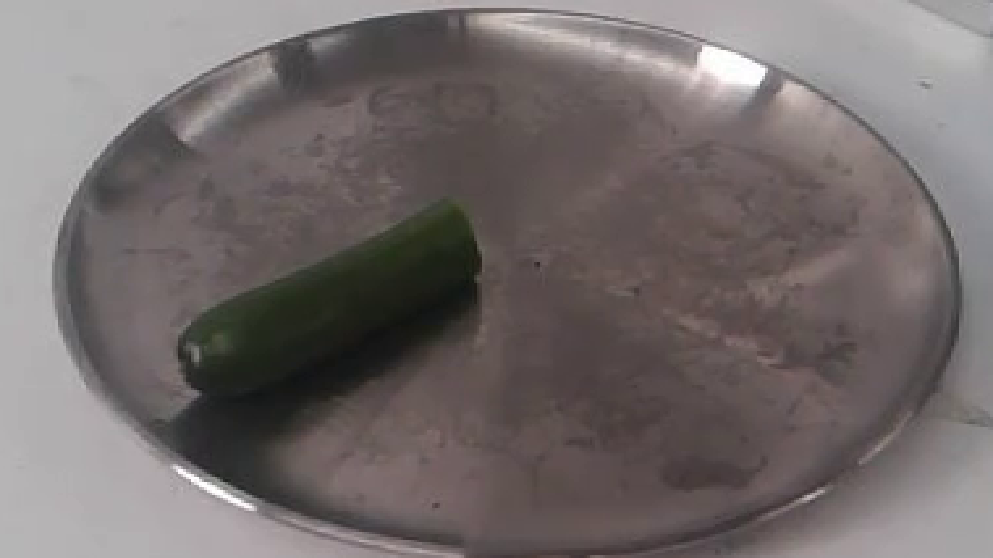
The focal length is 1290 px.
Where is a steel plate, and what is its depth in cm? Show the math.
Pixel: (711, 320)
Endpoints: (56, 285), (957, 285)
Size in pixels = 957 − 56 = 901 px
True size ≈ 25.4 cm
Distance from the camera = focal length × true size / size in pixels = 1290 × 25.4 / 901 = 36.4 cm
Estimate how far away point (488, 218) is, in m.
0.404
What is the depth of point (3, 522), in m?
0.304
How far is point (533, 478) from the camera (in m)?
0.320
